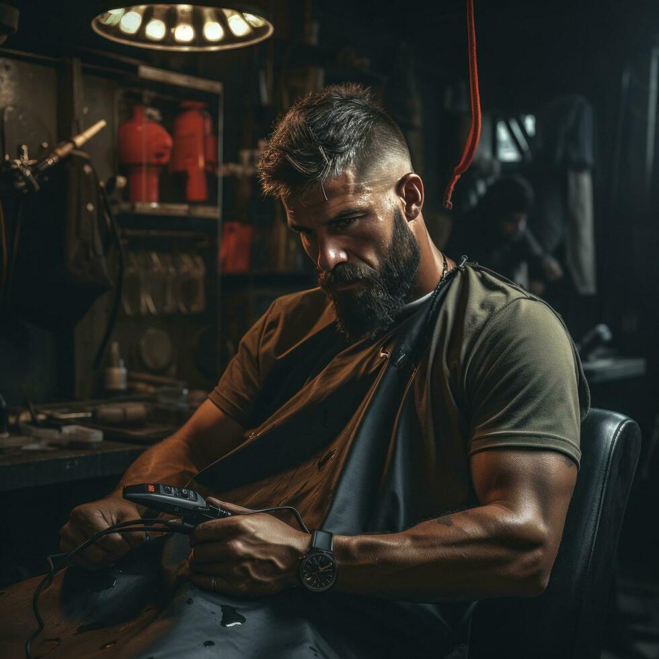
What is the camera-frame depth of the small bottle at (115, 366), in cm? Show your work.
Edges: (115, 340), (115, 392)
Physical size across the view: about 20.5 cm
Size in pixels = 392 - 340 = 52 px
Focal length: about 800 px
Depth = focal length * physical size / size in pixels = 800 * 20.5 / 52 = 315.4 cm
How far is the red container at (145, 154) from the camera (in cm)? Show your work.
Edges: (142, 105), (142, 203)
Physical size across the view: about 39.6 cm
Size in pixels = 203 - 105 = 98 px
Depth = focal length * physical size / size in pixels = 800 * 39.6 / 98 = 323.3 cm
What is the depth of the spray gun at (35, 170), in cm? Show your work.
Edges: (22, 192), (101, 119)
Physical size across the view: about 37.4 cm
Size in pixels = sqrt((101 - 22)^2 + (192 - 119)^2) = 108 px
Depth = focal length * physical size / size in pixels = 800 * 37.4 / 108 = 277.0 cm
